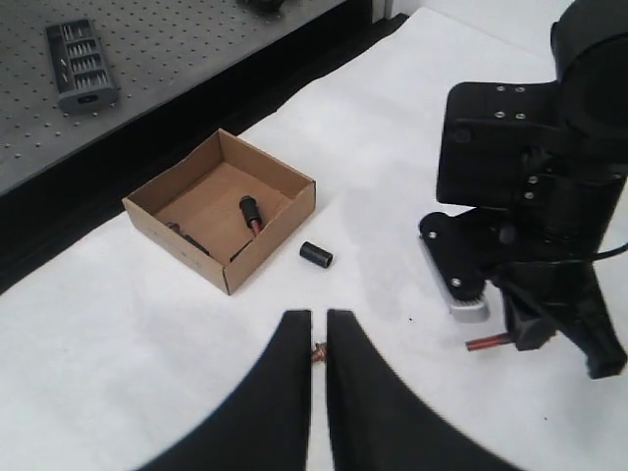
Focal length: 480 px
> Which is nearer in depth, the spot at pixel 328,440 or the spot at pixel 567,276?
The spot at pixel 567,276.
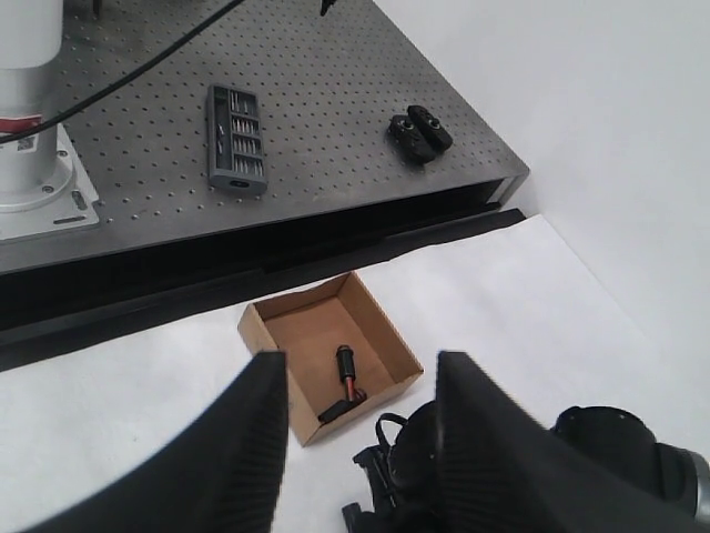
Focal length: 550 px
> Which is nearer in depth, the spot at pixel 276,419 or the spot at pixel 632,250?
The spot at pixel 276,419.
